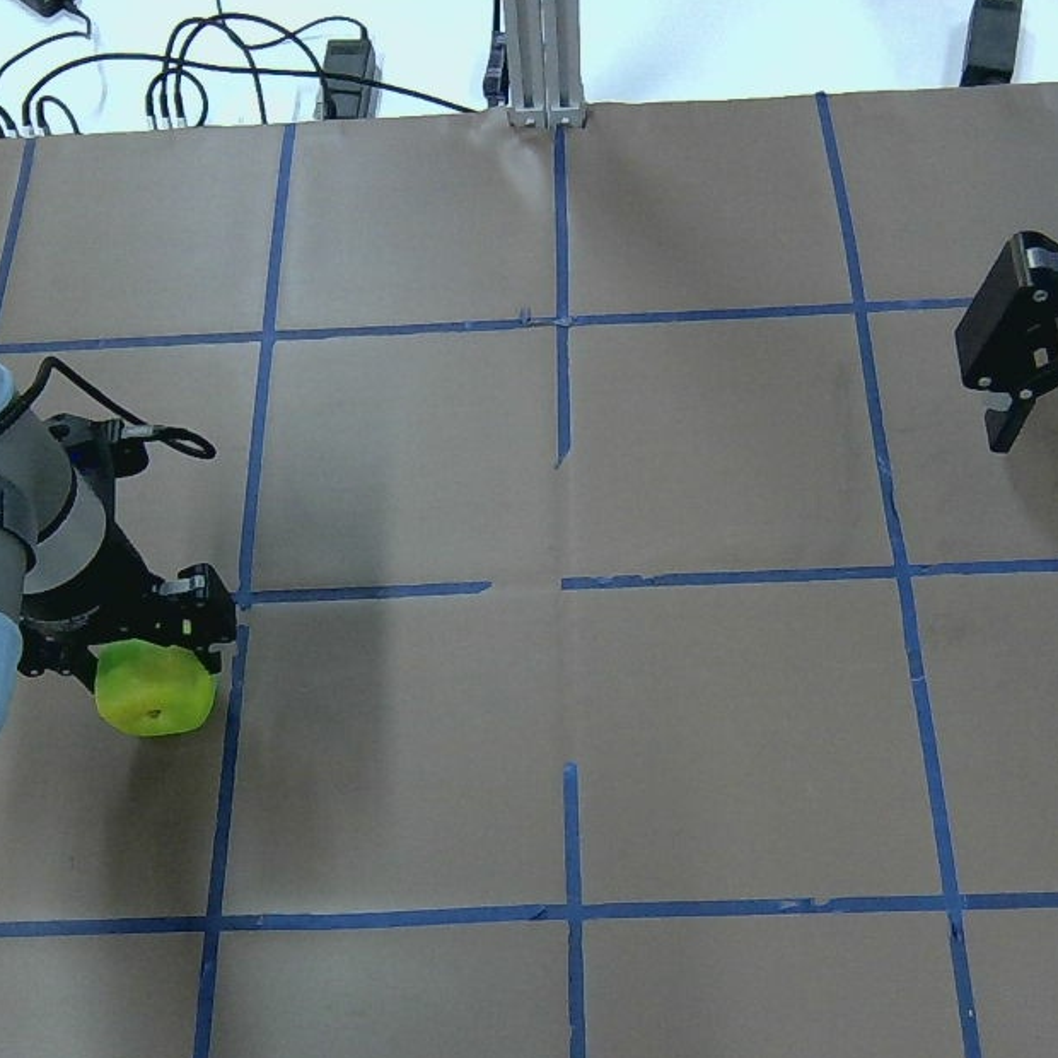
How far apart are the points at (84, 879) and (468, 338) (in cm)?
50.7
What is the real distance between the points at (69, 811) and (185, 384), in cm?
35.9
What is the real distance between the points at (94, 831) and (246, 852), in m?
0.11
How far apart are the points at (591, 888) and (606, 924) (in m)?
0.03
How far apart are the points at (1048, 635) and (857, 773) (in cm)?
17.6
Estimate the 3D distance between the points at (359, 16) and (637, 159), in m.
0.41
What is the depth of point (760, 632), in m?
0.86
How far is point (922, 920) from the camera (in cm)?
77.2
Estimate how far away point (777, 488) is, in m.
0.90
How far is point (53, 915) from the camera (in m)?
0.80
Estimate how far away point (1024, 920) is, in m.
0.77
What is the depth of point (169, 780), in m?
0.83
